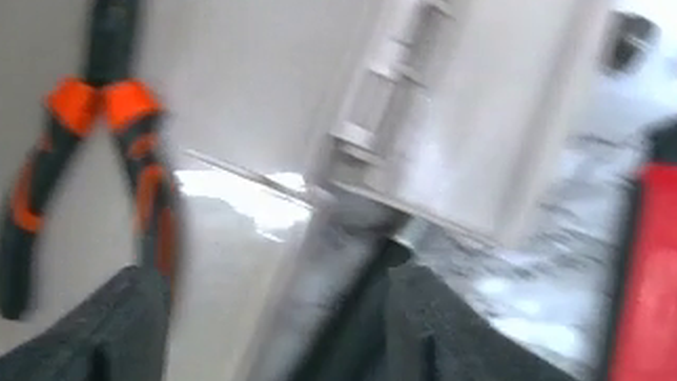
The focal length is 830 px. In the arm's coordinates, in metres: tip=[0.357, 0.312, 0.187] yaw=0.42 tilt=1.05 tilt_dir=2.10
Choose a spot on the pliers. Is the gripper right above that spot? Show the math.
Pliers: at (106, 91)
Spot straight below the gripper: (374, 302)
Error right in the image ≈ -0.102 m
Error up in the image ≈ 0.082 m
Image right, in the arm's axes = (cos(yaw), sin(yaw)) = (cos(0.42), sin(0.42)) = (0.913, 0.408)
Image up, in the arm's axes = (-sin(yaw), cos(yaw)) = (-0.408, 0.913)
Move = error right * image right + error up * image up = -0.102 * (0.913, 0.408) + 0.082 * (-0.408, 0.913) = (-0.127, 0.033) m
New position = tip + move = (0.357, 0.312) + (-0.127, 0.033) = (0.230, 0.345) m
Distance to move = sqrt((-0.127)^2 + 0.033^2) = 0.131 m
Lined up (within 0.02 m)? 0.131 >= 0.02, so no
